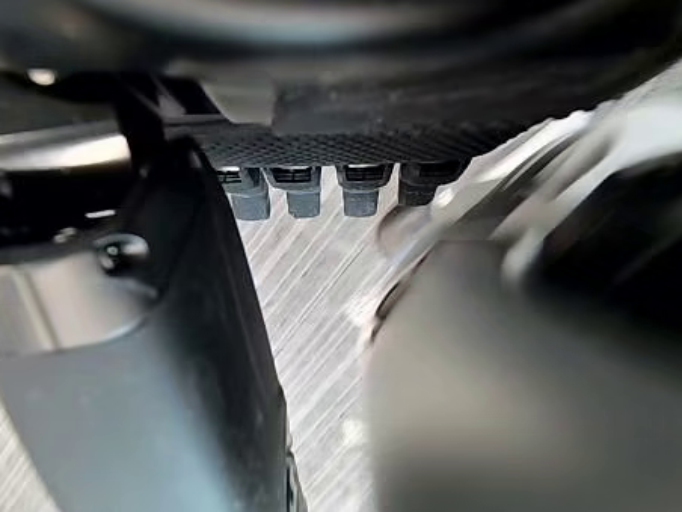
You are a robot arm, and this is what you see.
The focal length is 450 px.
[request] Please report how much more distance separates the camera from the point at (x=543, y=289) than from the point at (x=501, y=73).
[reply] ~8.9 centimetres
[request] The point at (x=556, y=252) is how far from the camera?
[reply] ~15.4 centimetres
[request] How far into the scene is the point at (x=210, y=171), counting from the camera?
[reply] ~6.6 centimetres
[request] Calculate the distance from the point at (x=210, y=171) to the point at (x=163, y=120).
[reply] ~0.9 centimetres
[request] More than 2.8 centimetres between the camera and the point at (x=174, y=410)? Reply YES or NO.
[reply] YES
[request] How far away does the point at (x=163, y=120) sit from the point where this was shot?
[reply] ~6.3 centimetres
